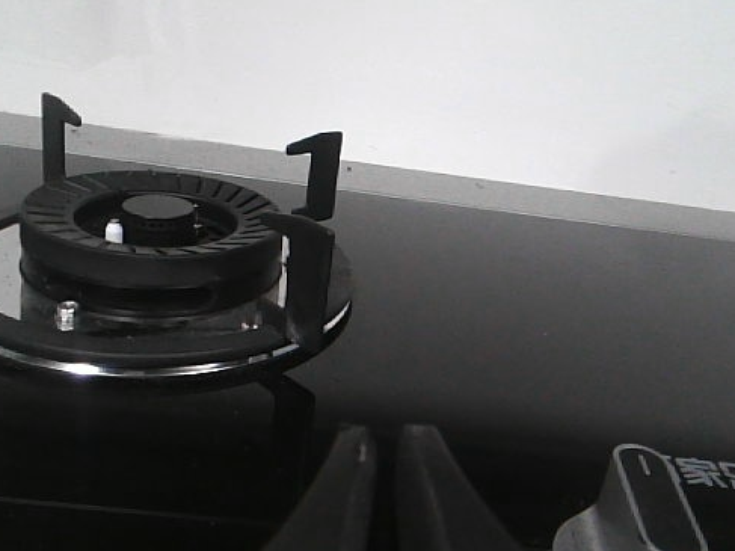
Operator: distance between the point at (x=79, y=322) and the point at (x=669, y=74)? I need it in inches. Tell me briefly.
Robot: Around 18.3 inches.
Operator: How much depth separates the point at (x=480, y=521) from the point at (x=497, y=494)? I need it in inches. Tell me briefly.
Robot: Around 5.9 inches deeper.
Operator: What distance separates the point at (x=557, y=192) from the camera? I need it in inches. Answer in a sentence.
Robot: The camera is 23.0 inches from the point at (x=557, y=192).
